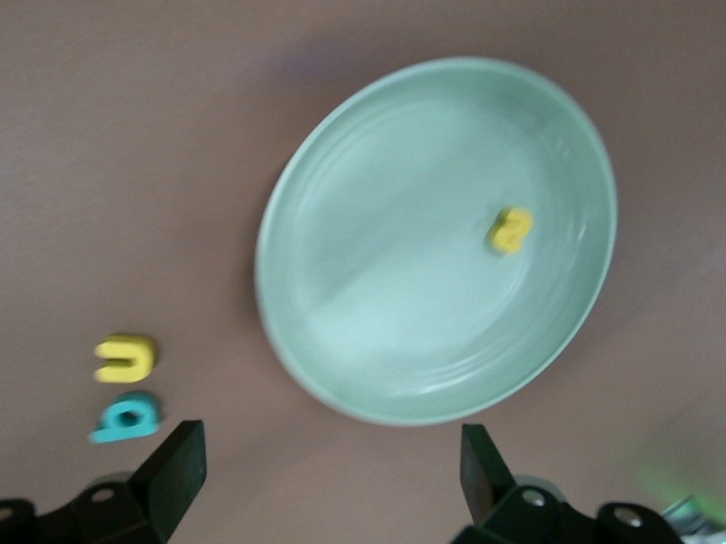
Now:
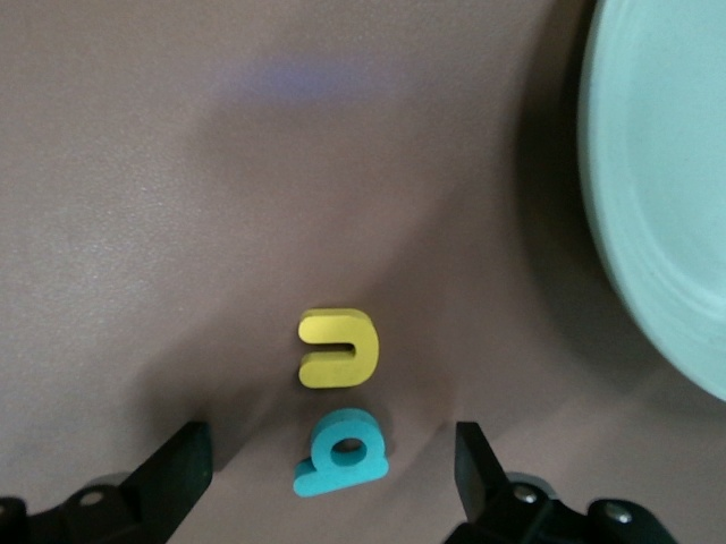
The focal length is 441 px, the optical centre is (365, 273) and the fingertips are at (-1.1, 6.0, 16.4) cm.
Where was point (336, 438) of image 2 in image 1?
[121, 411]
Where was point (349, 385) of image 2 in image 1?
[130, 382]
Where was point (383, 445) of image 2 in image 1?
[156, 416]
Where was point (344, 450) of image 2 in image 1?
[127, 418]
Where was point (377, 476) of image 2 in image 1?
[146, 434]
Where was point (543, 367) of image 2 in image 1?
[258, 381]
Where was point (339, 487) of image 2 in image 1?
[121, 438]
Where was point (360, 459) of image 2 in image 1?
[137, 423]
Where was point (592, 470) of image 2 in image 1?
[278, 437]
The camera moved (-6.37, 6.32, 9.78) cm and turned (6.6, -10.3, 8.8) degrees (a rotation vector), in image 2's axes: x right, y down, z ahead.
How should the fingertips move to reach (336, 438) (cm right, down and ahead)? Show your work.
Match in image 1: (121, 411)
Lens distortion: small
Without the rotation = (121, 411) rotated by (-6.6, 10.3, -8.8) degrees = (234, 486)
Shift in x = 234 - 336 = -102 px
Pixels from centre = 234 - 365 = -131 px
Depth = (focal length * move right - pixels from centre * move ahead) / shift = (441 * (-6.37) - (-131) * 9.78) / (-102) = (-2809.17 - (-1281.18)) / (-102) = -1527.99 / (-102) = 15.0 cm
Right of the camera = (x - centre x) * depth / focal length = (336 - 365) * 15.0 / 441 = -1.0 cm
Down from the camera = (y - centre y) * depth / focal length = (438 - 273) * 15.0 / 441 = 5.6 cm
From the fingertips = (right, down, depth) - fingertips = (-1.0, 5.6, 15.0) - (-1.1, 6.0, 16.4) = (0.1, -0.4, -1.4) cm
Is that point where the fingertips would close? yes
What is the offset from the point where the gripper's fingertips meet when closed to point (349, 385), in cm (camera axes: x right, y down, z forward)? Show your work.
Match in image 1: (130, 382)
Lens distortion: small
Without the rotation = (130, 382) rotated by (-6.6, 10.3, -8.8) degrees = (239, 456)
Shift in x = 239 - 349 = -110 px
Pixels from centre = 239 - 365 = -126 px
Depth = (focal length * move right - pixels from centre * move ahead) / shift = (441 * (-6.37) - (-126) * 9.78) / (-110) = (-2809.17 - (-1232.28)) / (-110) = -1576.89 / (-110) = 14.3 cm
Right of the camera = (x - centre x) * depth / focal length = (349 - 365) * 14.3 / 441 = -0.5 cm
Down from the camera = (y - centre y) * depth / focal length = (385 - 273) * 14.3 / 441 = 3.6 cm
From the fingertips = (right, down, depth) - fingertips = (-0.5, 3.6, 14.3) - (-1.1, 6.0, 16.4) = (0.6, -2.4, -2.1) cm
Is that point where the fingertips would close? no
